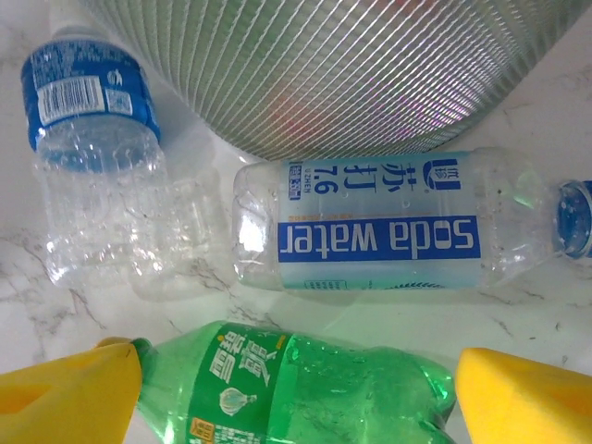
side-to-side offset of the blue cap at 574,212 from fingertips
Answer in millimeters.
right by 107 millimeters
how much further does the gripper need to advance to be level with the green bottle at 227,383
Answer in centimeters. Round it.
3 centimeters
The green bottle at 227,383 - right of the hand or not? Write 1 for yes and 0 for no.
0
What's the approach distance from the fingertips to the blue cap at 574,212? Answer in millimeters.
61 millimeters
